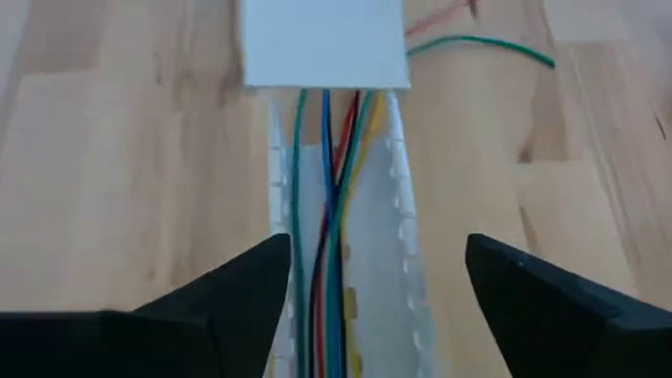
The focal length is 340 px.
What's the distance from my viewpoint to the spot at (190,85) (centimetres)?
20.0 centimetres
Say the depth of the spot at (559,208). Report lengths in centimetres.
18.2 centimetres
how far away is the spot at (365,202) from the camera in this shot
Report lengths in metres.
0.177 metres
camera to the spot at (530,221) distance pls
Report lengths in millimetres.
179 millimetres
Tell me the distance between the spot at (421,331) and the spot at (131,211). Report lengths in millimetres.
158 millimetres
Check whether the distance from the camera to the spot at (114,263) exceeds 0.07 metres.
yes
